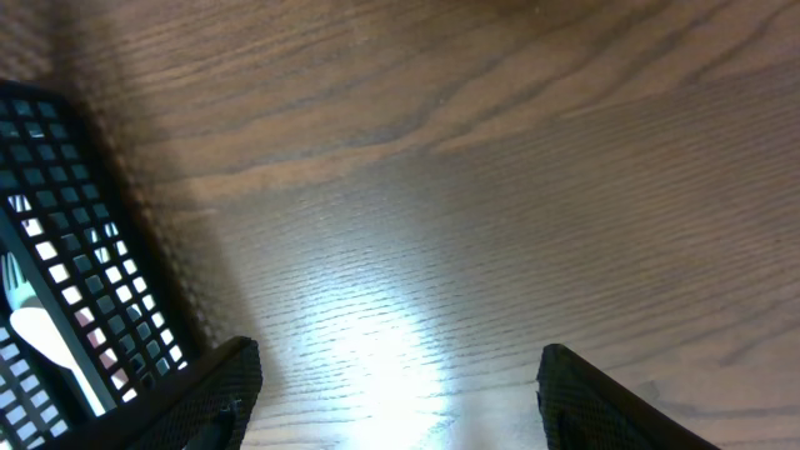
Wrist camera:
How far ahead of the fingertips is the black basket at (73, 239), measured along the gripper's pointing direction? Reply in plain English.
Ignoring sideways offset, the black basket at (73, 239) is ahead of the fingertips along the gripper's pointing direction by 11.6 centimeters.
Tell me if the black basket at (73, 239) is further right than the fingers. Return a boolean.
False
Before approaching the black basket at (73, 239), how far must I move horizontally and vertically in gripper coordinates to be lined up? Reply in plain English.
In gripper coordinates, pointing the fingers straight at the black basket at (73, 239) calls for a shift of 17.1 centimeters left and 2.5 centimeters down.
